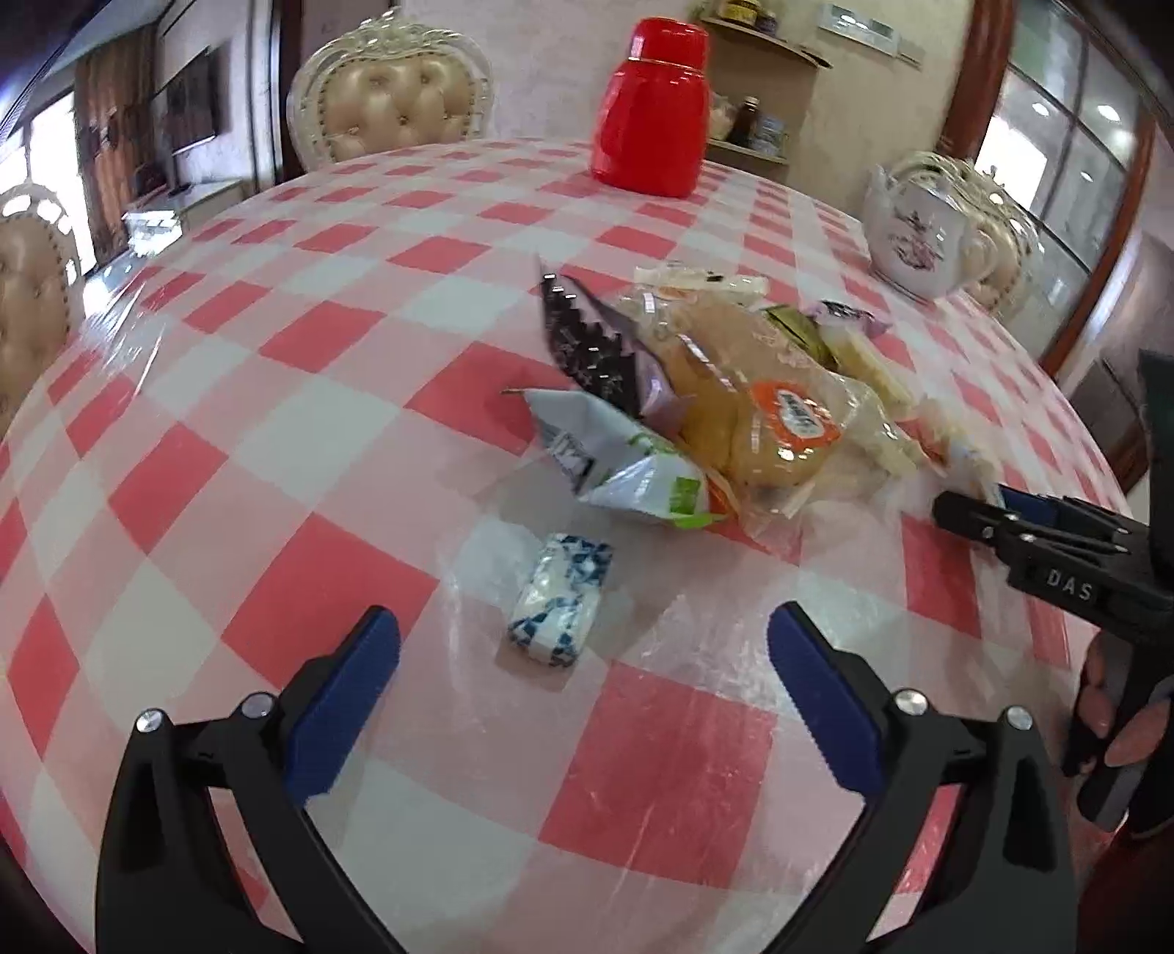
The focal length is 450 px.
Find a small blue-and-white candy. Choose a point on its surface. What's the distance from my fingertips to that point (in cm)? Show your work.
Where the fingertips would meet: at (584, 600), depth ≈ 13.1 cm
Small blue-and-white candy: at (562, 599), depth ≈ 11.8 cm
Forward = object depth - fingertip depth = 11.8 - 13.1 = -1.3 cm
Right of the fingertips ≈ -0.6 cm
Down from the fingertips ≈ -0.4 cm
Straight-line distance = sqrt(forward^2 + right^2 + down^2) = sqrt((-1.3)^2 + (-0.6)^2 + (-0.4)^2) = 1.5 cm
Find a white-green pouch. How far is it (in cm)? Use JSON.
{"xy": [624, 463], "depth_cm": 12.5}
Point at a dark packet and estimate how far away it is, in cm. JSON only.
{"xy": [588, 346], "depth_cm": 15.4}
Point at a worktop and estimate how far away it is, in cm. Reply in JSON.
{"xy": [294, 346], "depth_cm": 19.4}
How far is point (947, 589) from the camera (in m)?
0.154
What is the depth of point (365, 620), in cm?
9.8
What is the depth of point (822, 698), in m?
0.079
